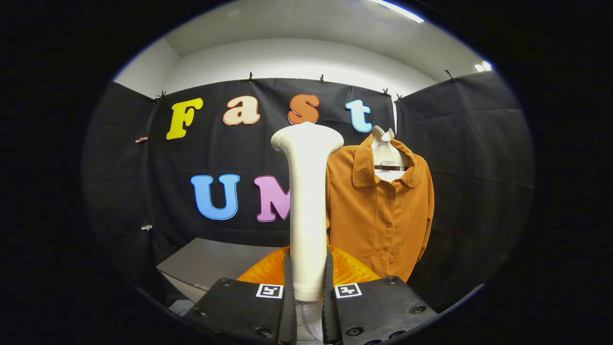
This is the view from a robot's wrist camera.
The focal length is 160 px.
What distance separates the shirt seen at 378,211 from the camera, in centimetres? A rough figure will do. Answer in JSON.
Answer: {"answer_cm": 39}
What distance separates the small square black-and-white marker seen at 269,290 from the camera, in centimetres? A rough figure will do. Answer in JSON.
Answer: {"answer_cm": 6}
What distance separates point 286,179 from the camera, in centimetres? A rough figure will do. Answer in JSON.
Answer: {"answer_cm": 92}
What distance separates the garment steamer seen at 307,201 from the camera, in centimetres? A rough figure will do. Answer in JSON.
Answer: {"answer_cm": 12}
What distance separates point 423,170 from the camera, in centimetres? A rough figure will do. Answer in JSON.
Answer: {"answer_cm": 42}
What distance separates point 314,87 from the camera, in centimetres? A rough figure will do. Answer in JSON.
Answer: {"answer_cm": 92}
